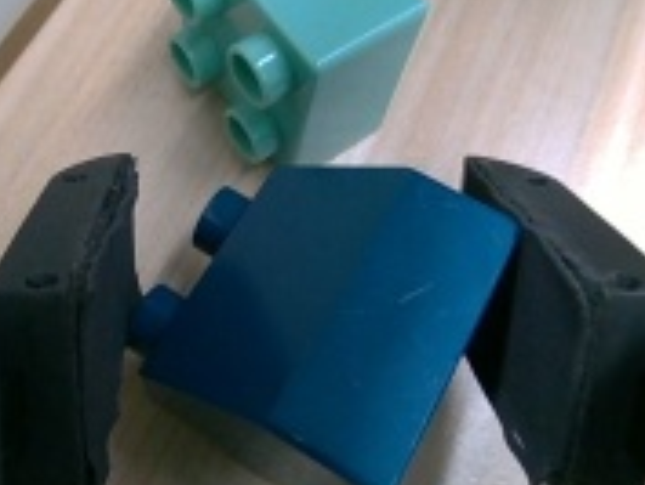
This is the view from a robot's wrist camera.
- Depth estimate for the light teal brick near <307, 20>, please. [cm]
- 9.8cm
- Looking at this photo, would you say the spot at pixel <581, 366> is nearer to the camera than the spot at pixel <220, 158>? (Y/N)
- Y
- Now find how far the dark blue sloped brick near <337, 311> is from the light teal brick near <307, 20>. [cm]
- 4.4cm
